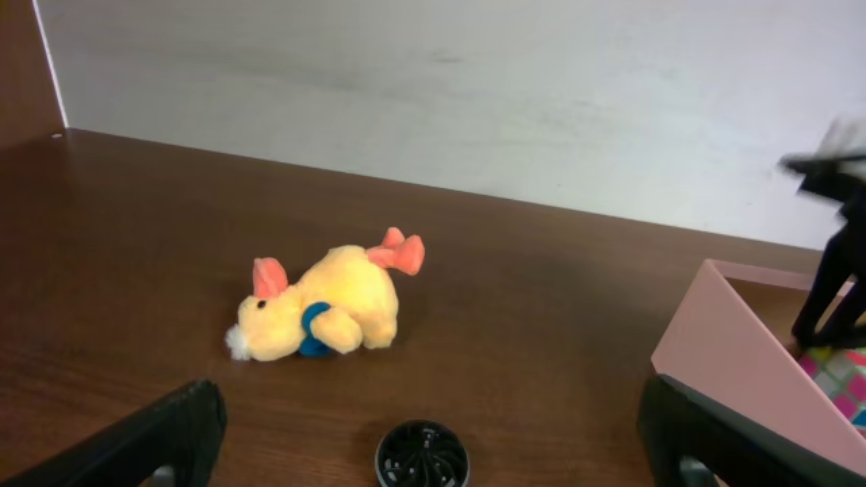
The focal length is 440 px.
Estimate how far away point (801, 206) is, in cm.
59.3
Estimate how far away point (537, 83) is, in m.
0.540
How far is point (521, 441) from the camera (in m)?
0.284
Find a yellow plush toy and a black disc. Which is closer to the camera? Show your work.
Yellow plush toy: at (314, 317), depth ≈ 30.0 cm
Black disc: at (422, 459), depth ≈ 23.7 cm
Comparison: 23.7 < 30.0
Closer: black disc
